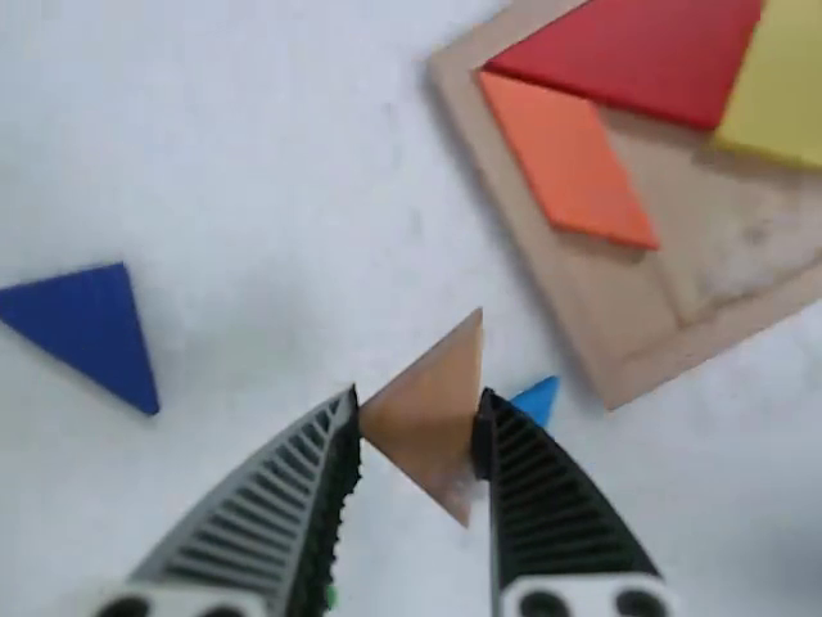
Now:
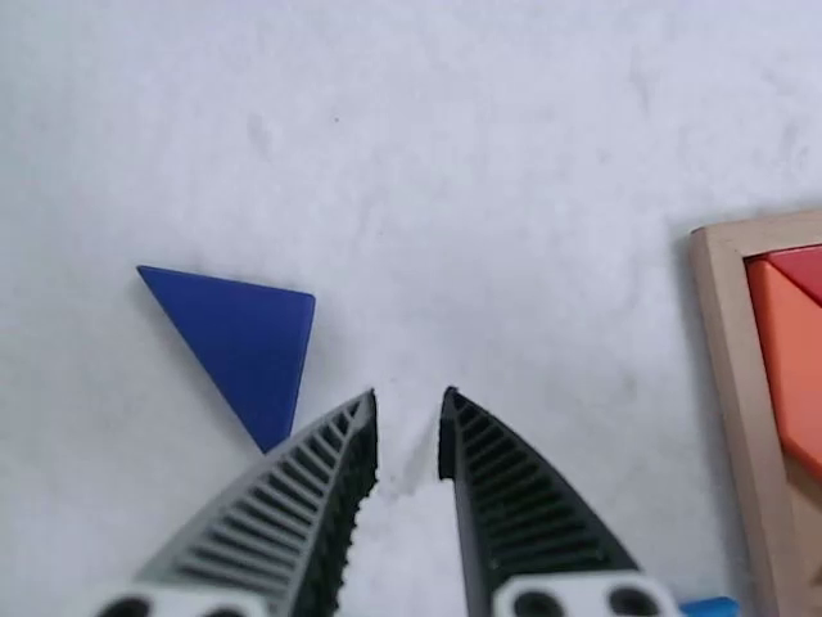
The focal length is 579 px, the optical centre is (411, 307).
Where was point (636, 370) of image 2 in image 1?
[417, 217]
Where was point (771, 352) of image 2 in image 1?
[519, 155]
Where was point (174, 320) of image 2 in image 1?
[19, 330]
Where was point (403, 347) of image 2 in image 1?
[216, 277]
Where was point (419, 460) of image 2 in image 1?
[268, 361]
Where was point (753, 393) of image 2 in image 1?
[516, 198]
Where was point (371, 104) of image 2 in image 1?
[95, 76]
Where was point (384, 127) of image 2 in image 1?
[115, 92]
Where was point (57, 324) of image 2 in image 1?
out of view
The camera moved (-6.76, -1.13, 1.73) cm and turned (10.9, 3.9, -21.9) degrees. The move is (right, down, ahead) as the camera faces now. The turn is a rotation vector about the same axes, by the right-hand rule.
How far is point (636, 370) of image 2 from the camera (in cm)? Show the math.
Same point in image 1: (417, 217)
Lens distortion: small
Corrected for the turn = (417, 217) rotated by (-10.9, -3.9, 21.9) degrees = (391, 326)
Shift in x = 391 − 636 = -245 px
Pixels from centre = 391 − 411 = -20 px
Depth = (focal length × move right − pixels from centre × move ahead) ÷ shift = (579 × (-6.76) − (-20) × 1.73) ÷ (-245) = (-3914.04 − (-34.6)) ÷ (-245) = -3879.44 ÷ (-245) = 15.8 cm
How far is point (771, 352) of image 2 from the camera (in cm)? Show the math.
Same point in image 1: (519, 155)
Lens distortion: small
Corrected for the turn = (519, 155) rotated by (-10.9, -3.9, 21.9) degrees = (504, 309)
Shift in x = 504 − 771 = -267 px
Pixels from centre = 504 − 411 = 93 px
Depth = (focal length × move right − pixels from centre × move ahead) ÷ shift = (579 × (-6.76) − 93 × 1.73) ÷ (-267) = (-3914.04 − 160.89) ÷ (-267) = -4074.93 ÷ (-267) = 15.3 cm
